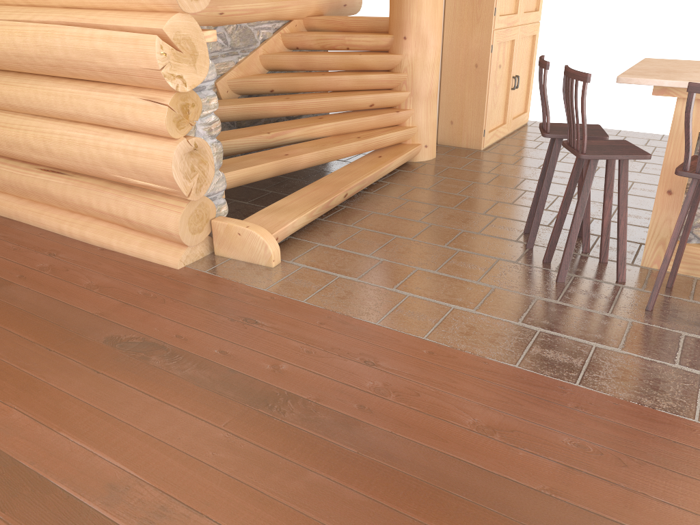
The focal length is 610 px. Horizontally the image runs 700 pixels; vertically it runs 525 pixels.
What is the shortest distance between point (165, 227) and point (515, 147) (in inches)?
182

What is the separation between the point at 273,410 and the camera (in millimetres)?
2786

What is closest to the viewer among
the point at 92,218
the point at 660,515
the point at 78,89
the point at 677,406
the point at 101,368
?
the point at 660,515

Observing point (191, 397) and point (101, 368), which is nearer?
point (191, 397)

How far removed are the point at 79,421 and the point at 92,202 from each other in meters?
2.23

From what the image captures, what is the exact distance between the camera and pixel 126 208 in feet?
14.1

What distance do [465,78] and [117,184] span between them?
419 centimetres

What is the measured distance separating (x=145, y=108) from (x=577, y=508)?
3.26m

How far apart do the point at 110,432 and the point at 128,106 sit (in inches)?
86.2

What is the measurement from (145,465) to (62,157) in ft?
9.29

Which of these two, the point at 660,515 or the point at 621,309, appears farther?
the point at 621,309

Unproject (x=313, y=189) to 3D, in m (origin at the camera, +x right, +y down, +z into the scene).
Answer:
(-0.31, -0.62, 5.13)

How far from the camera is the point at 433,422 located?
270 centimetres

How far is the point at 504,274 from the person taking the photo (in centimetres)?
408

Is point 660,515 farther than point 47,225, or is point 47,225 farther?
point 47,225

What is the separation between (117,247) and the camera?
4.42 m

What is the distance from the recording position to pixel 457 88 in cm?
701

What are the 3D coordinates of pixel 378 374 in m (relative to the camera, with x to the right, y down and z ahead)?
(0.14, 0.56, 3.04)

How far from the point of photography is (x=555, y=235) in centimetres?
414

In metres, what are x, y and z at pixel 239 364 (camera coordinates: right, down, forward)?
(-0.57, 0.52, 3.13)

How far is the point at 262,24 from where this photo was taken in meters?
6.24

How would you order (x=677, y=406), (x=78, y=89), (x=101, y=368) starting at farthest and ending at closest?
(x=78, y=89) > (x=101, y=368) > (x=677, y=406)

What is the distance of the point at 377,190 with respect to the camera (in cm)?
574
